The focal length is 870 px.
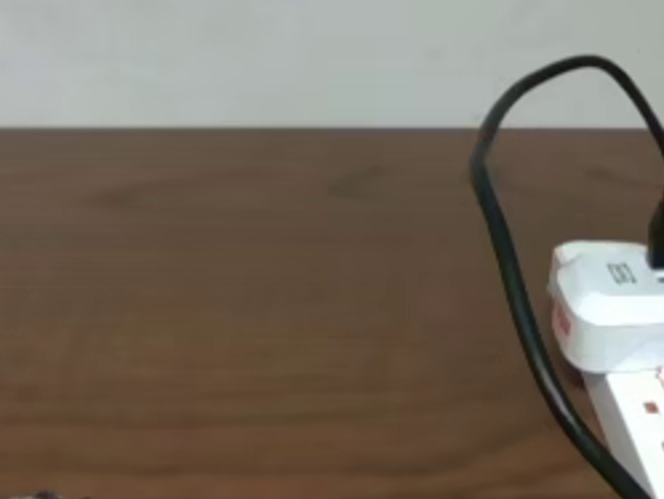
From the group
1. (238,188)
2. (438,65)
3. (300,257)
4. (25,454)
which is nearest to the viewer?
(25,454)

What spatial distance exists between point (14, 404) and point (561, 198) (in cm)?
32.0

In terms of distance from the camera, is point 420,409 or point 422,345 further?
point 422,345

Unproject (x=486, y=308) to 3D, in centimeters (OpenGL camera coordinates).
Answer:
(7.9, -2.9, -42.9)

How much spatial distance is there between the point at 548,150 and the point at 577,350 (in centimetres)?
27.3

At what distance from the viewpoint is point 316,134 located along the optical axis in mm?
622

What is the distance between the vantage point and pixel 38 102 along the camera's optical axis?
626 mm

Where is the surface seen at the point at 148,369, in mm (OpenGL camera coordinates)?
(-78, -53, -403)

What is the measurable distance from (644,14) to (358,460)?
400 mm

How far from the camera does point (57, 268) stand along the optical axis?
48.1cm

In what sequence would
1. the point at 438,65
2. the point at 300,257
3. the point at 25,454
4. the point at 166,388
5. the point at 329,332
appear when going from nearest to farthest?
the point at 25,454, the point at 166,388, the point at 329,332, the point at 300,257, the point at 438,65

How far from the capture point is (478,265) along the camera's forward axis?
18.31 inches

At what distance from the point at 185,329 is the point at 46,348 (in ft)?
0.198

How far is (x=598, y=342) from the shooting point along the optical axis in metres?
0.338

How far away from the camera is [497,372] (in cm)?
38.7

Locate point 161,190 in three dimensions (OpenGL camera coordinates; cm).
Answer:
(-10.0, 3.6, -55.4)

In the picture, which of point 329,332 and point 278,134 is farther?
point 278,134

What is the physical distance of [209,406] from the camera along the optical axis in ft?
1.241

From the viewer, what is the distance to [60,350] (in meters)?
0.418

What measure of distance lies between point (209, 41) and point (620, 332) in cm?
37.3

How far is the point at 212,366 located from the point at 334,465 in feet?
0.281

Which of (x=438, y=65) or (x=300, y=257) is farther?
(x=438, y=65)

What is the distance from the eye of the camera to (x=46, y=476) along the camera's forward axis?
0.350 meters
